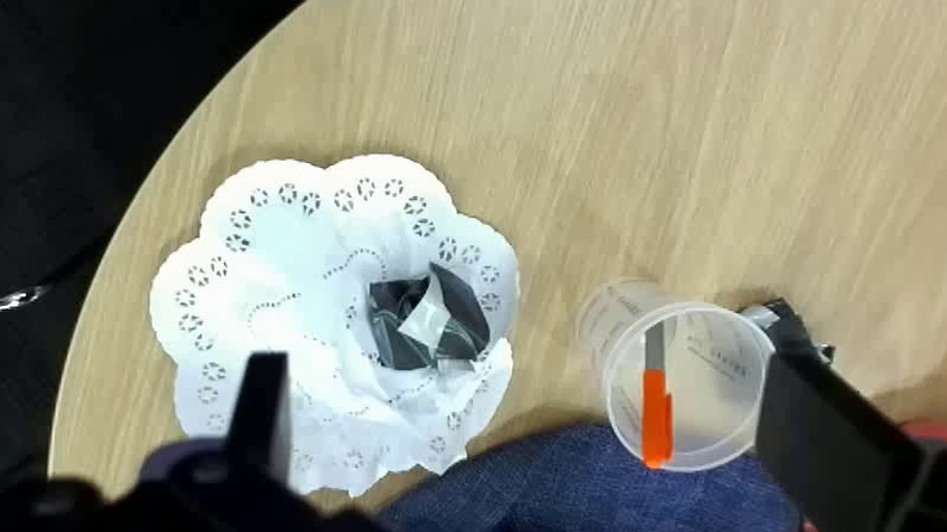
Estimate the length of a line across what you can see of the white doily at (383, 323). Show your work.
True size ≈ 22.2 cm
Endpoints: (158, 336), (512, 316)
Apparent size = sqrt((512 - 158)^2 + (336 - 316)^2) = 355 px
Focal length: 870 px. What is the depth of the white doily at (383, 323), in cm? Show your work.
Depth = focal length * true size / apparent size = 870 * 22.2 / 355 = 54.4 cm
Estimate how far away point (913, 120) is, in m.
0.529
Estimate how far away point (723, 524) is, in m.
0.585
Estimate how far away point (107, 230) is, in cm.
129.0
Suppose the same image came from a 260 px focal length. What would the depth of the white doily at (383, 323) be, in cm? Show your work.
Depth = focal length * true size / apparent size = 260 * 22.2 / 355 = 16.3 cm
